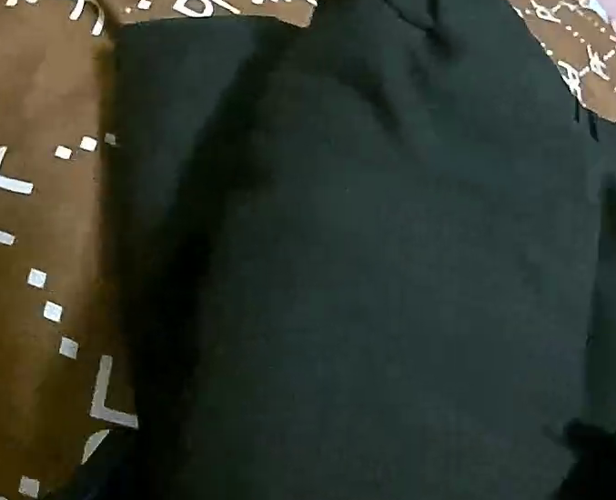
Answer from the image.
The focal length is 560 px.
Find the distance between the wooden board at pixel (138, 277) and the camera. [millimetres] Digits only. No wooden board in this image.
Tell me the distance from the viewpoint to the spot at (303, 70). [millimetres] Digits only. 133
Guess how far the spot at (466, 105) is from the lens. [millimetres] Digits only. 133
